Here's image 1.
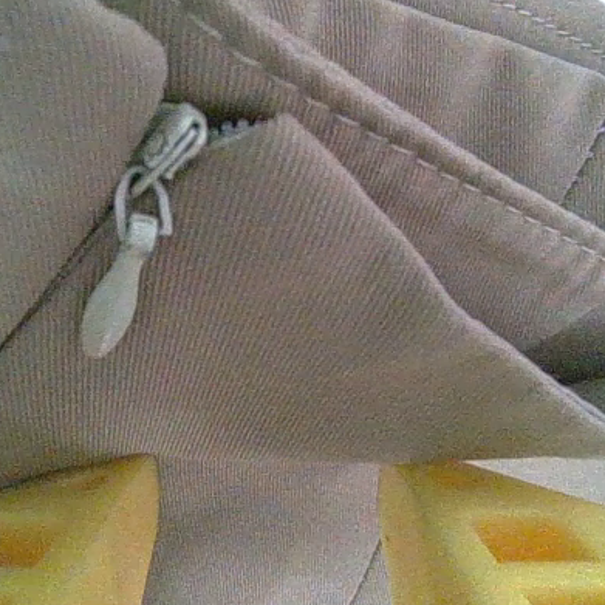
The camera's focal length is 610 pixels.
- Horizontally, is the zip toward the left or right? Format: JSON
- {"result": "left"}
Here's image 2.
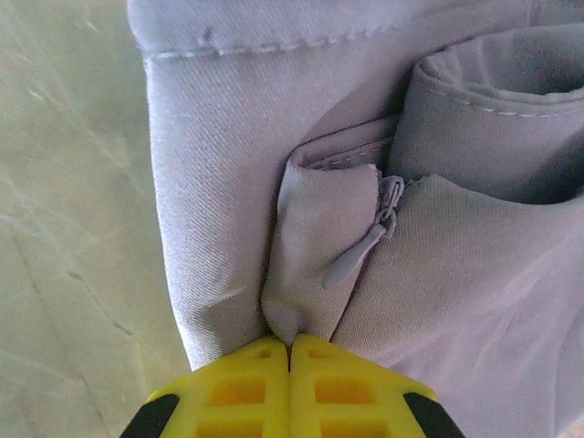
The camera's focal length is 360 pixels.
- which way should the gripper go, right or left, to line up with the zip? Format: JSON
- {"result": "right"}
